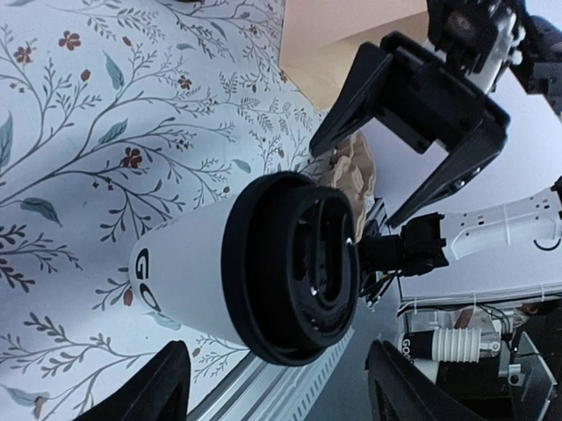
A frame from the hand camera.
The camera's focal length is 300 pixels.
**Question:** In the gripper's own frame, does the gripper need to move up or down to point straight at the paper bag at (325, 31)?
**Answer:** up

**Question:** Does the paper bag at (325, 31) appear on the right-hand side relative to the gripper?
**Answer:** Yes.

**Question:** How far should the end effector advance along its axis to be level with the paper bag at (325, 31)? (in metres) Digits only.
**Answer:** 0.34

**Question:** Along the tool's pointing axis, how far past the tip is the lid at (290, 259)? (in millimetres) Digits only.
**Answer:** 21

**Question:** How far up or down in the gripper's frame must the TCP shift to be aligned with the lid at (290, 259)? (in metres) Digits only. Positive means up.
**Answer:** 0.03

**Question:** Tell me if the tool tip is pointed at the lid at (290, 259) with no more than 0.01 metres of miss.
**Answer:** No.

